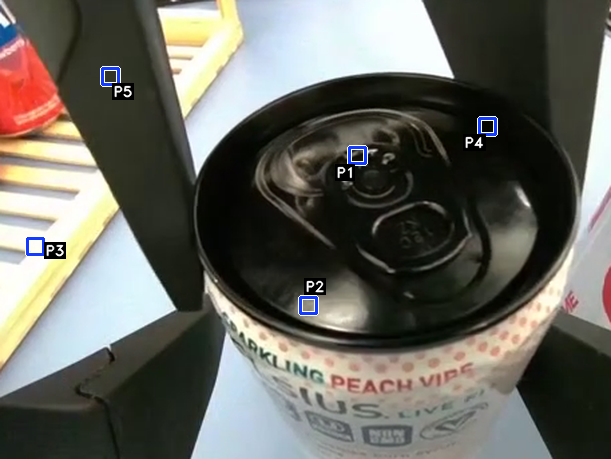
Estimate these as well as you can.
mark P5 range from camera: 6.3 cm.
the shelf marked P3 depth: 24.1 cm.
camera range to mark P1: 8.4 cm.
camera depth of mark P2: 6.7 cm.
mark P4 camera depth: 8.3 cm.
